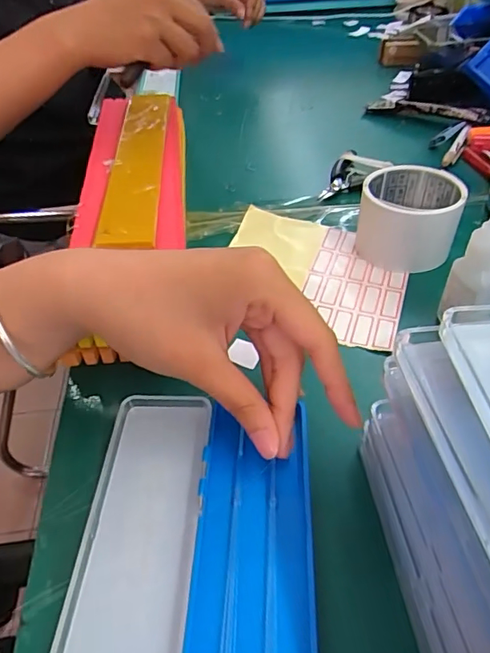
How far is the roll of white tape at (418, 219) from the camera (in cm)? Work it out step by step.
Endpoints: (358, 218), (461, 218)
True size ≈ 8.2 cm
Apparent size = 461 − 358 = 103 px
Focal length ≈ 500 px
Depth = focal length × true size / apparent size = 500 × 8.2 / 103 = 39.8 cm
